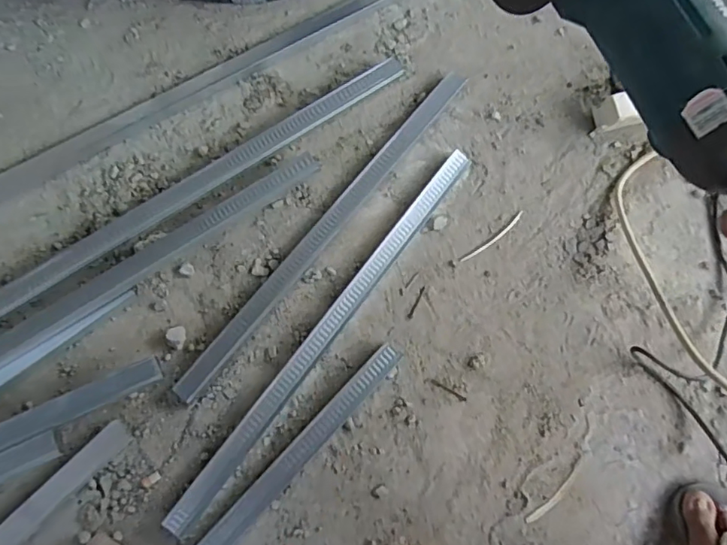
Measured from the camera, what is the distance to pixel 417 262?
0.72 meters

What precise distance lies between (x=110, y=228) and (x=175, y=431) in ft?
0.92

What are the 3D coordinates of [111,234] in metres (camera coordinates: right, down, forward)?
(-0.336, -0.050, 0.693)

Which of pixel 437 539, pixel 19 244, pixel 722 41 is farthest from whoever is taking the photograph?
pixel 19 244

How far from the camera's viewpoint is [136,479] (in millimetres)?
620

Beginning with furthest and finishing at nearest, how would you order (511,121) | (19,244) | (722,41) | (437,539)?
(511,121), (19,244), (437,539), (722,41)

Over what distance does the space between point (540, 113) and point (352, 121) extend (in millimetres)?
280

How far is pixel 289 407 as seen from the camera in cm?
65.3

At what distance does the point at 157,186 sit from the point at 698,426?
76.2 cm

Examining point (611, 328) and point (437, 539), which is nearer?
point (437, 539)

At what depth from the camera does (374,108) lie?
779 mm

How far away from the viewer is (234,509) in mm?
615

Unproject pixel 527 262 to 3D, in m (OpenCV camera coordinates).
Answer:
(0.221, -0.014, 0.726)

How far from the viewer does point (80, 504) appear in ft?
2.01

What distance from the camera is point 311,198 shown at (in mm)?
734

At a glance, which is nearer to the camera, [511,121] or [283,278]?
[283,278]

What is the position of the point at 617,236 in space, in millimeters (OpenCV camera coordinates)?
(347, -50, 737)

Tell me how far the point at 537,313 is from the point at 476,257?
0.11 meters

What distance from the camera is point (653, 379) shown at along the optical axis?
0.69m

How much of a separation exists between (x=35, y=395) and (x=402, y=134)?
23.25 inches

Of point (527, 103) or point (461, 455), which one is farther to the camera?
point (527, 103)

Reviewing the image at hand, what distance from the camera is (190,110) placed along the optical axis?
76.4 centimetres

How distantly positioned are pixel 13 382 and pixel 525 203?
0.71 metres
